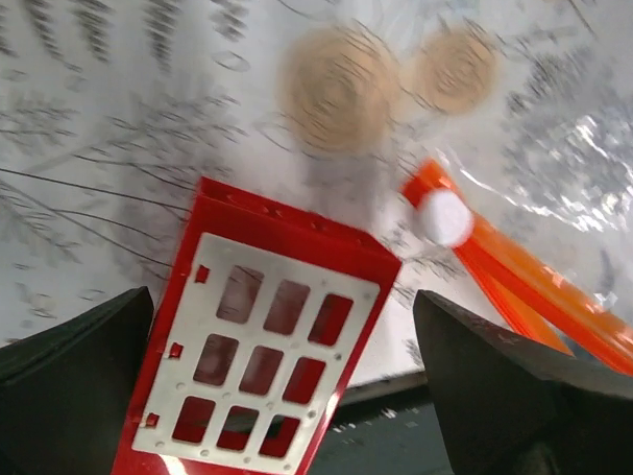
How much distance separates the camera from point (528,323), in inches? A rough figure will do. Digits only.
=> 6
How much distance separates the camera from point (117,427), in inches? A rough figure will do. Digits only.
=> 5
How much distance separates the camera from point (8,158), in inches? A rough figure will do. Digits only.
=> 5
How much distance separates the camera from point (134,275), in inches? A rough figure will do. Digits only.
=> 6
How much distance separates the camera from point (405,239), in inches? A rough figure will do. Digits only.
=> 7
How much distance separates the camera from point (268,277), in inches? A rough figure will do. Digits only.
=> 5
